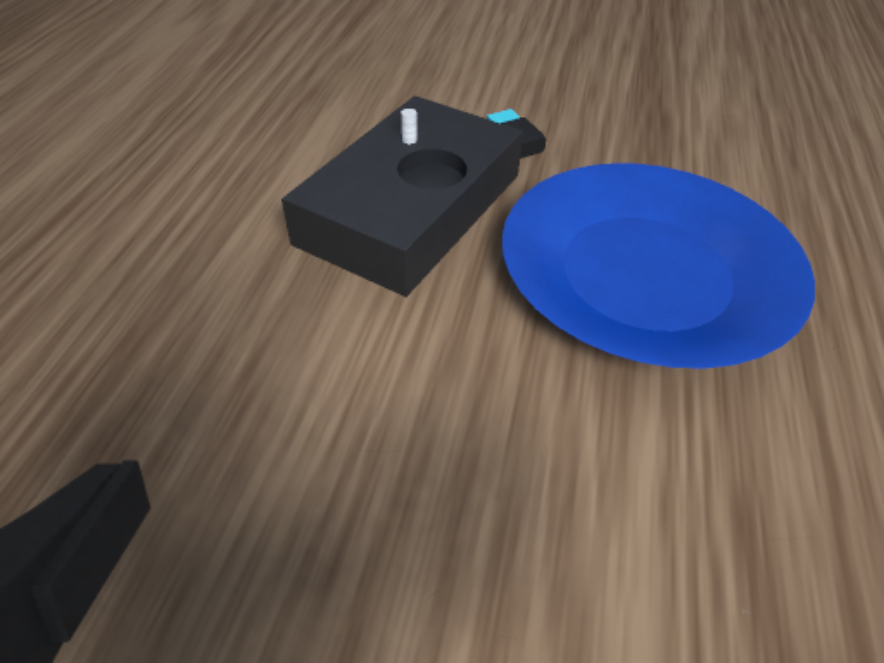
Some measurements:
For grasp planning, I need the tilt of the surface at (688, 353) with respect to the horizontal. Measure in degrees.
22
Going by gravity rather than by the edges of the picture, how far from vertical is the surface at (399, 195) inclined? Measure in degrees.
90
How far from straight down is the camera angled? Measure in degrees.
42
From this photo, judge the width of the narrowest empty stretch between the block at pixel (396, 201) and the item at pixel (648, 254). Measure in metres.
0.021
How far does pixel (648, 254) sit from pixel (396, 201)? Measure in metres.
0.143
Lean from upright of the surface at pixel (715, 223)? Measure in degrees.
65
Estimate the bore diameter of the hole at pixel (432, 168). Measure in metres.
0.039
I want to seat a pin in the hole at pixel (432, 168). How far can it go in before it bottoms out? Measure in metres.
0.010
